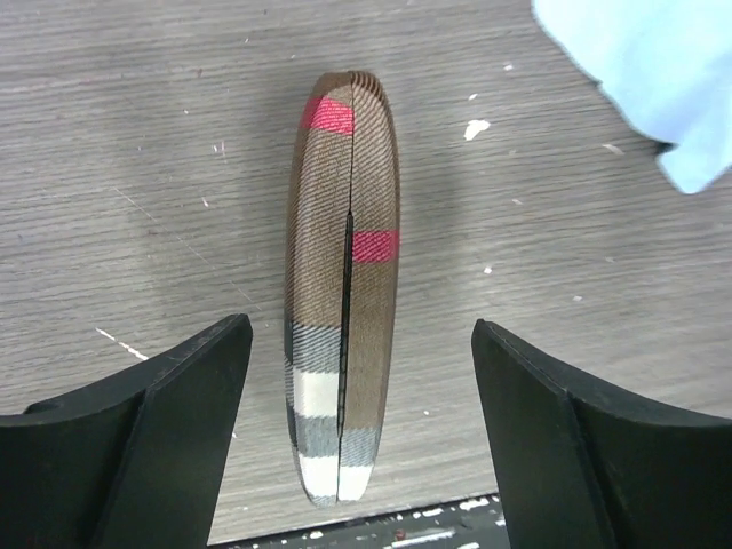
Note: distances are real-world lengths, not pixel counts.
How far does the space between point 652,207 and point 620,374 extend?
8.7cm

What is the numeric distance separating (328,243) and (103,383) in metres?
0.07

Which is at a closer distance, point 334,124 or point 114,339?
point 334,124

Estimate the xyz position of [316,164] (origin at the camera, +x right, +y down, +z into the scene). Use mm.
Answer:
(-14, -32, 127)

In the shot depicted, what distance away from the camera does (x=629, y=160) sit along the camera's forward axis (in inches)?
7.90

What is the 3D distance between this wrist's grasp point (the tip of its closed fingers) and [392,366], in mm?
72

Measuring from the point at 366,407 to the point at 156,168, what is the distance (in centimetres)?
12.4

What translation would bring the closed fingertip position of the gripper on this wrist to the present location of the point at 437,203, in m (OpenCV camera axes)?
(0.033, -0.049, 0.046)

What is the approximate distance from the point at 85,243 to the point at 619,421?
0.639ft

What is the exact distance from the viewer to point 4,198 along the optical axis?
17.3cm

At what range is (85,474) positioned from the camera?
6.2 centimetres

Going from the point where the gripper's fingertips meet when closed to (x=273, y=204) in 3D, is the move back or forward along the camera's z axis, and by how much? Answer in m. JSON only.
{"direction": "forward", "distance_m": 0.037}

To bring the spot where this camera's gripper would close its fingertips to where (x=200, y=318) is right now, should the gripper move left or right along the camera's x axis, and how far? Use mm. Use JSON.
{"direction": "left", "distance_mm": 71}

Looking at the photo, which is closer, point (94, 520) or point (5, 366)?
point (94, 520)

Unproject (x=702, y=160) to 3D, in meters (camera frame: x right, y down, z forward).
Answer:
(0.155, -0.053, 0.204)

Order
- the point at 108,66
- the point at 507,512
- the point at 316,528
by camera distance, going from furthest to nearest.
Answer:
the point at 316,528
the point at 108,66
the point at 507,512

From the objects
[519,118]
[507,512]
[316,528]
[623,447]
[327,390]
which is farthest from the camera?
[316,528]

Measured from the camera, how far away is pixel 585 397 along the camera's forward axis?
8.2cm

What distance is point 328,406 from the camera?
14.5 cm

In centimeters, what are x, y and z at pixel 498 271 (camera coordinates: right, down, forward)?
(6.1, -0.2, 20.8)

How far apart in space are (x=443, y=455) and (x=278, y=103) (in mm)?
187

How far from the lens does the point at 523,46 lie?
18.1 centimetres

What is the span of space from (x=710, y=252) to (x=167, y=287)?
0.844ft

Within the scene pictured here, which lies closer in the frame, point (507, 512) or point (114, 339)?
point (507, 512)

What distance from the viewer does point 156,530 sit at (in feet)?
0.28

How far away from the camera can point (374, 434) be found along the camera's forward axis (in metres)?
0.15

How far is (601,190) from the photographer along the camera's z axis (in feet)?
0.67
